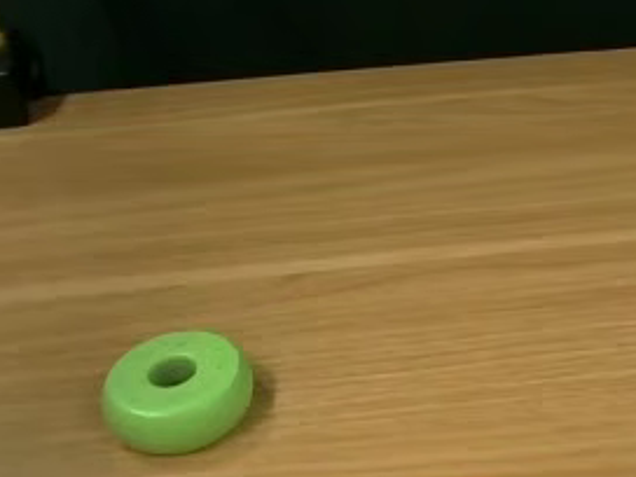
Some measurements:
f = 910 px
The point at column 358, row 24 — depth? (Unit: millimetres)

Approx. 713 mm.

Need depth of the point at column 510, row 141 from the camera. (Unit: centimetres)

Approx. 50.0 cm.

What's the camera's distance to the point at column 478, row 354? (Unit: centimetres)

Approx. 35.0 cm.

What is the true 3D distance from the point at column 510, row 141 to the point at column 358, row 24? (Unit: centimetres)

Approx. 25.0 cm.

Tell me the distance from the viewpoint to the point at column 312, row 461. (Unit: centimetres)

Approx. 31.3 cm.

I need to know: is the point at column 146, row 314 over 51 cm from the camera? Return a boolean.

False

